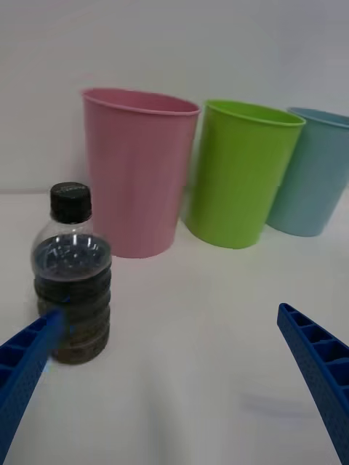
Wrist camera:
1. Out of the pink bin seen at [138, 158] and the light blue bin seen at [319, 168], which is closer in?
pink bin
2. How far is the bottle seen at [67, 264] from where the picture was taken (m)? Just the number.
0.224
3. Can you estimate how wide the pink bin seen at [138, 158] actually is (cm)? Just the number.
13.6
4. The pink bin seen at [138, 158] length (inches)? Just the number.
10.5
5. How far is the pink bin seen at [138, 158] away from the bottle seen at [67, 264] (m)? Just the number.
0.182
